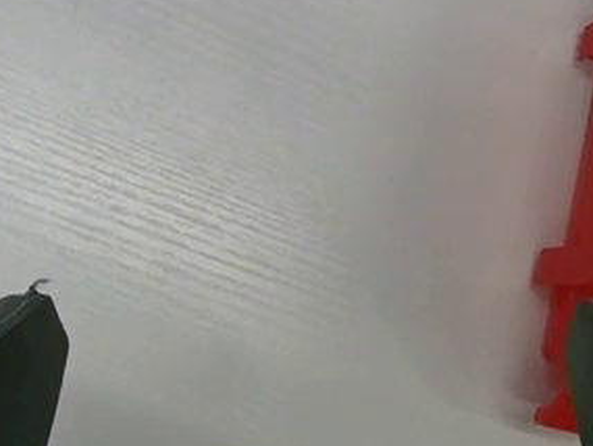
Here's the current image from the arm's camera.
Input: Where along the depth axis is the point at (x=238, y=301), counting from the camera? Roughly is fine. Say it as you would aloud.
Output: three hundred ten millimetres
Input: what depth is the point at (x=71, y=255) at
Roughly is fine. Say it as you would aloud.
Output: three hundred one millimetres
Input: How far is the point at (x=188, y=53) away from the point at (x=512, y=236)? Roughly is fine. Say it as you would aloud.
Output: one hundred thirty-five millimetres
